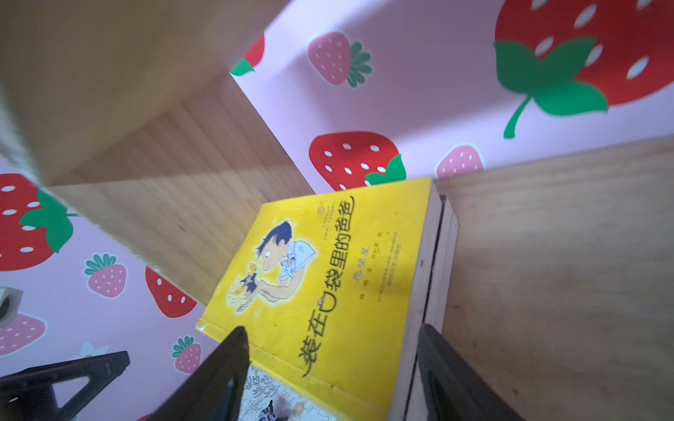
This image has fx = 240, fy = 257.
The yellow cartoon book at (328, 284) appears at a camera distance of 16.5 cm.
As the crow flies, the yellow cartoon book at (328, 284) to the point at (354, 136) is 28.8 cm.
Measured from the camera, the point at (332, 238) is 19.0 cm away.
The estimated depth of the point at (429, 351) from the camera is 8.3 cm.
